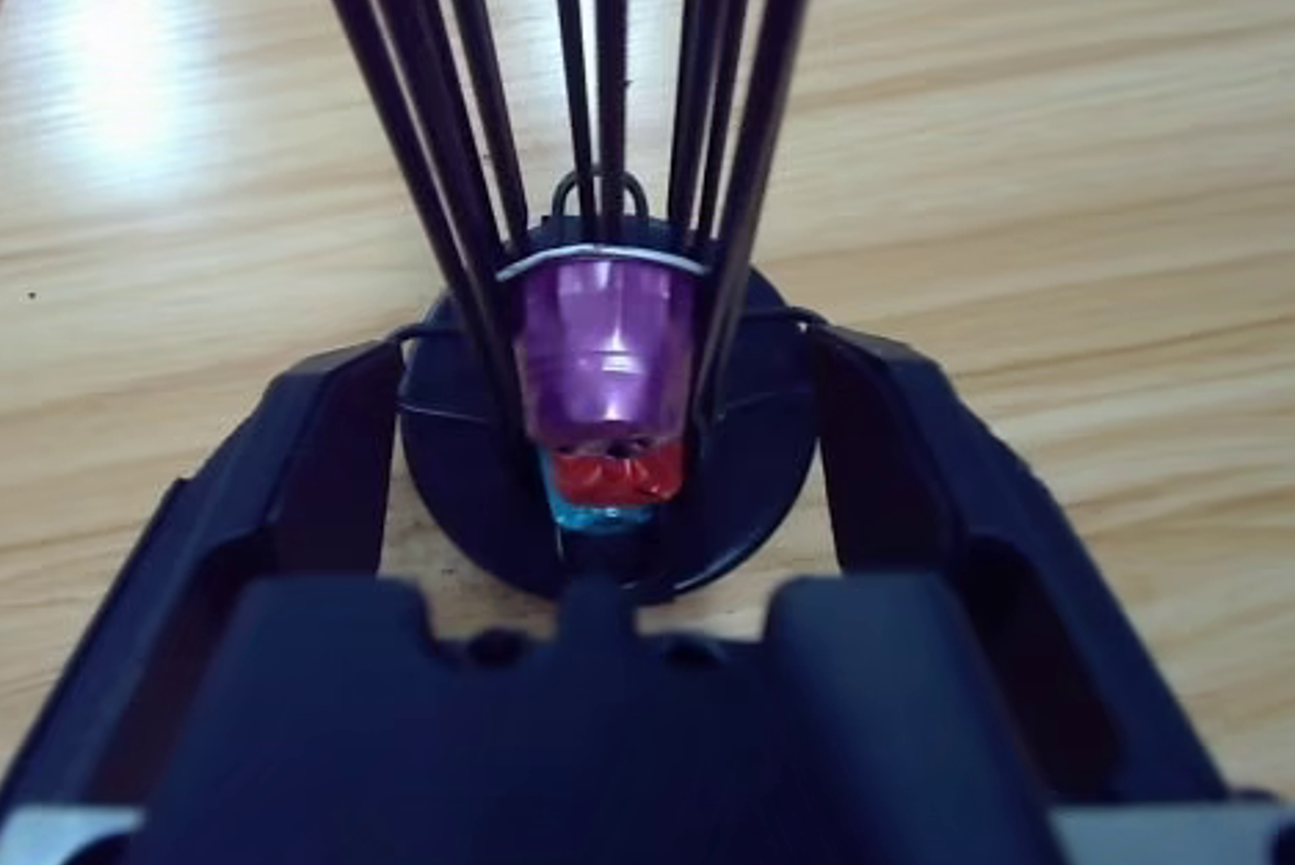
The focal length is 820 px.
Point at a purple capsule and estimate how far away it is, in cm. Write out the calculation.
Location: (606, 341)
Edges: (606, 255), (606, 446)
Size in the image = 446 - 255 = 191 px
Real size ≈ 2.7 cm
Depth = focal length × real size / size in the image = 820 × 2.7 / 191 = 11.6 cm
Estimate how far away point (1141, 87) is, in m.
0.262
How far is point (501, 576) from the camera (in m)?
0.199
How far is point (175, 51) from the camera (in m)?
0.277
